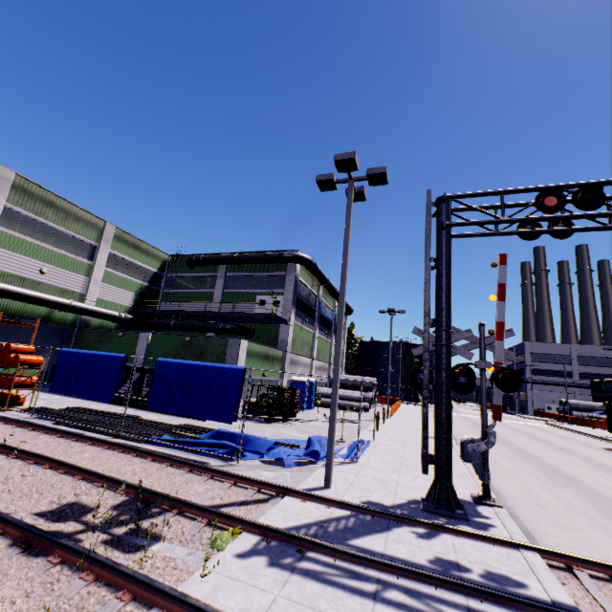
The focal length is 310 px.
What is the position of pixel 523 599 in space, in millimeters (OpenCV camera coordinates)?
(3158, 4254, 4441)

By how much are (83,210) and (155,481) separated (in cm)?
2741

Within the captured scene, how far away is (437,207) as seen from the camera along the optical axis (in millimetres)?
9562

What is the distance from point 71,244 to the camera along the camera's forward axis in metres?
25.8

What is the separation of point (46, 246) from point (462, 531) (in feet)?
101

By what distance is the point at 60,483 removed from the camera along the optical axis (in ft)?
23.0

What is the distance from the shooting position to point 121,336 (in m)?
24.1

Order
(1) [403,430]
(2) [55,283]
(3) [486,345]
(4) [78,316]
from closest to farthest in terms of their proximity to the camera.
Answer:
(3) [486,345]
(1) [403,430]
(2) [55,283]
(4) [78,316]

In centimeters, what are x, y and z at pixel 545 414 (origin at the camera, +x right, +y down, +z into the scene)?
(4418, 2002, 5644)

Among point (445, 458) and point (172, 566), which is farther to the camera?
point (445, 458)

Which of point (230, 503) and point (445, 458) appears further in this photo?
point (445, 458)

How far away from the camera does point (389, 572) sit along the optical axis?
4.96 m

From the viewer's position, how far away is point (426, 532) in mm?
6504

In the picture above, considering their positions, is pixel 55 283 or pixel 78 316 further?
pixel 78 316

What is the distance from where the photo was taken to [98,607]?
3711 millimetres

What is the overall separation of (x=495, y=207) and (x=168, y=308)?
32.4 meters

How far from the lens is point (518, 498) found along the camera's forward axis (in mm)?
10141

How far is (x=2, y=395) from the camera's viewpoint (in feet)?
49.3

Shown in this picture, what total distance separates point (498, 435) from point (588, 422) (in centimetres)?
3185

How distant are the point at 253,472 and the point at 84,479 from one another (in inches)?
174

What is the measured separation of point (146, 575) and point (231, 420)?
6422 millimetres

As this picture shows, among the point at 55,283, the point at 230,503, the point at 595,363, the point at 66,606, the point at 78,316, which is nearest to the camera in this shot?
the point at 66,606

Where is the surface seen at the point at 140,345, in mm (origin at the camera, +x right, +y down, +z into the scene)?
(-12648, 3025, 23328)
